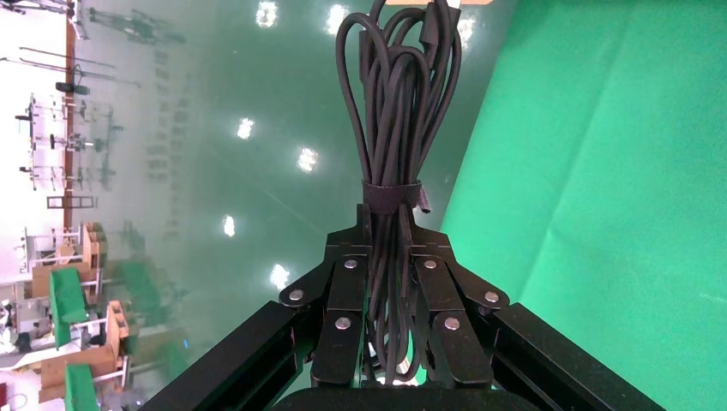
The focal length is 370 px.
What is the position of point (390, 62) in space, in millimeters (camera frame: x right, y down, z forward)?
(9, -54, 135)

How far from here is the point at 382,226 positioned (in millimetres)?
155

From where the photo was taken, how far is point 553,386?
86mm

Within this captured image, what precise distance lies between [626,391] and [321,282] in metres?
0.079

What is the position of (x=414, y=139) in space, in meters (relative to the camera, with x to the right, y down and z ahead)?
(0.020, -0.028, 0.148)

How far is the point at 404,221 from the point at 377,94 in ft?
0.165

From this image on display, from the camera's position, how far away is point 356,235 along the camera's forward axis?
145 mm

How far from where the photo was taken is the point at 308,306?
105mm

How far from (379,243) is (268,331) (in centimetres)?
7.1

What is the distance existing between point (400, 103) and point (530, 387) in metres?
0.101

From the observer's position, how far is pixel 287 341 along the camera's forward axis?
9.8 centimetres

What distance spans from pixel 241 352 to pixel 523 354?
69 millimetres

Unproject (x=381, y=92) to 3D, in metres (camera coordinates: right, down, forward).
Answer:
(0.007, -0.045, 0.142)

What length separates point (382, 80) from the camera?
14.0cm

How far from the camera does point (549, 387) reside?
0.087 metres

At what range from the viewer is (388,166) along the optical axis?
0.487 ft

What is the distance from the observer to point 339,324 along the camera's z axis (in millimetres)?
94
